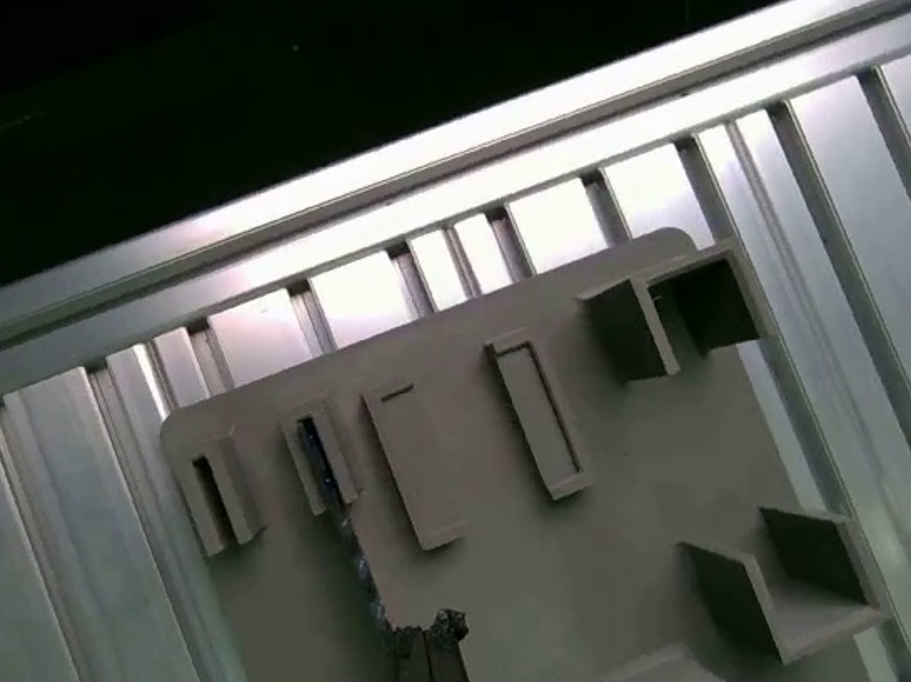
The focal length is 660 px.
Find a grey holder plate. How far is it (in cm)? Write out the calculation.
Pixel: (529, 487)
Opposite edges: (235, 636), (786, 479)
Size in pixels = √((786 - 235)² + (636 - 479)²) = 573 px
Real size ≈ 20.6 cm
Depth = focal length · real size / size in pixels = 660 · 20.6 / 573 = 23.7 cm
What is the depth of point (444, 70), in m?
0.942
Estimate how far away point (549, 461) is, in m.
0.226
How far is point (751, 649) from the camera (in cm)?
23.6
